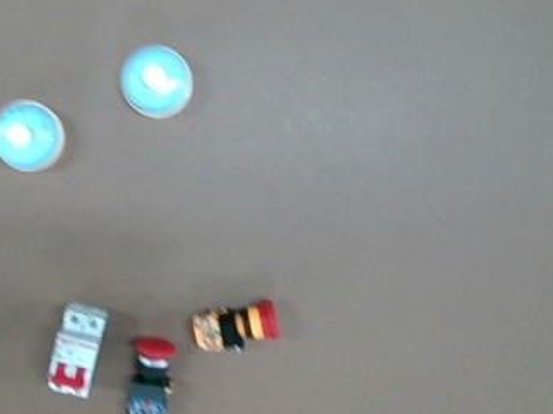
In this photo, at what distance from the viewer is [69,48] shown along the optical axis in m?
0.60

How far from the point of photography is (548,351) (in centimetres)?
67.2

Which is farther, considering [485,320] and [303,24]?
[485,320]

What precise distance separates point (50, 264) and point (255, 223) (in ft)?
0.66

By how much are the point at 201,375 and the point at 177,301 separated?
0.08 m

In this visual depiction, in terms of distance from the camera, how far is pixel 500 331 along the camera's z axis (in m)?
0.67

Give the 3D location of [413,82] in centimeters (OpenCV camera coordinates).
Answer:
(12.4, -11.4, 63.5)

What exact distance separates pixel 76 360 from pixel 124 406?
101 millimetres

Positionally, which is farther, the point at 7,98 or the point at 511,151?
the point at 511,151

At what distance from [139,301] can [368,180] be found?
246mm

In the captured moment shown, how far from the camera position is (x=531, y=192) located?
0.66 meters

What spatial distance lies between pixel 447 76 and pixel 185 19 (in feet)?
0.81

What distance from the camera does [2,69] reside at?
1.944ft

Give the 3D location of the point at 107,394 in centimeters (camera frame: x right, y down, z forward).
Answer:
(-16.6, 18.4, 62.7)

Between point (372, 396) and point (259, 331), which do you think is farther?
point (372, 396)

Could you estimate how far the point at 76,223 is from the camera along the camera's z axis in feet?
2.00

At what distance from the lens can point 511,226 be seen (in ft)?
2.16

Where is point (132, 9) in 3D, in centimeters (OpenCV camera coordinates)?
(-13.2, -18.1, 60.2)

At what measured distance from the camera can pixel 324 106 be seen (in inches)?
24.74

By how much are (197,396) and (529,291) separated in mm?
334

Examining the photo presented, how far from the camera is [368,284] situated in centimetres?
64.6
